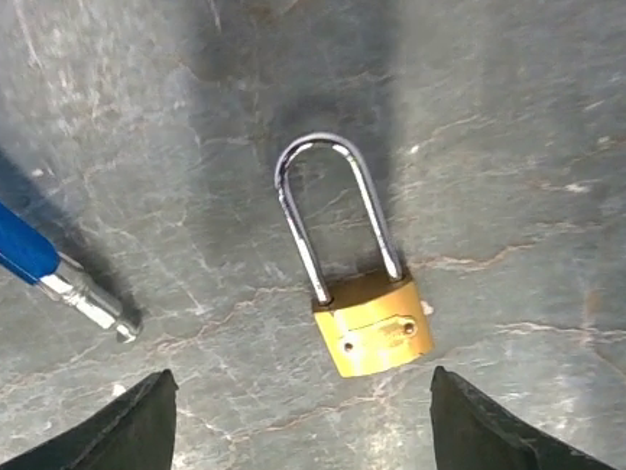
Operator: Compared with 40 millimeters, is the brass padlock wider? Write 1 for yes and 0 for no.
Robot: 0
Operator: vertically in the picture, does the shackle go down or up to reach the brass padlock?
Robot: Down
